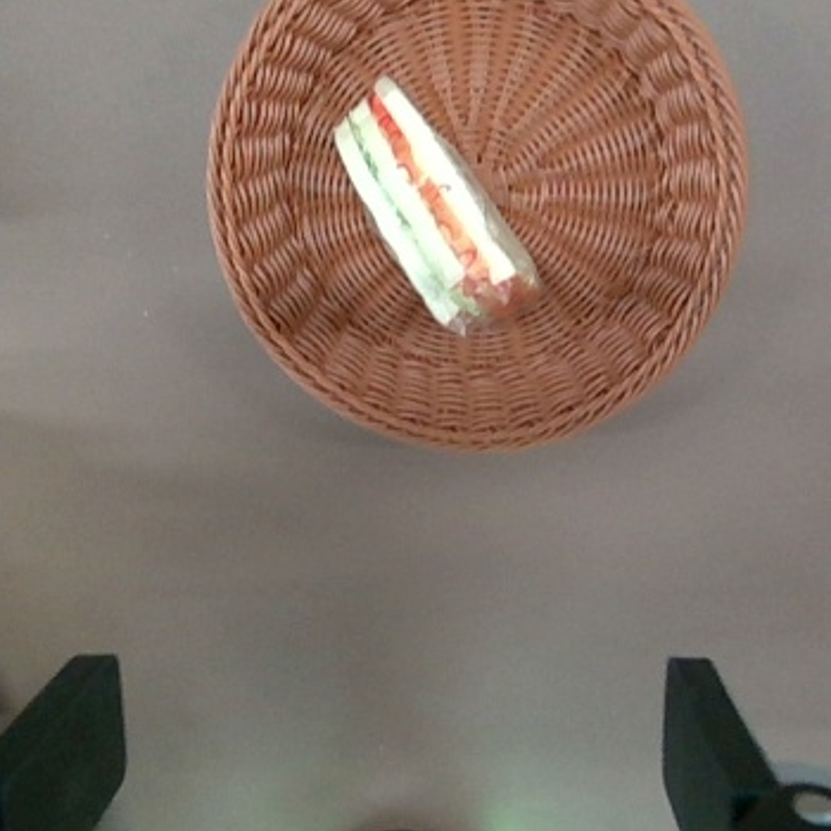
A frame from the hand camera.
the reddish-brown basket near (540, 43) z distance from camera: 514 mm
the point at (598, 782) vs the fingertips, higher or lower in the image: Lower
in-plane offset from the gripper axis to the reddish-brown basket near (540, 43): Right by 54 mm, up by 177 mm
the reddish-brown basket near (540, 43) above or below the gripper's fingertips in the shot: Above
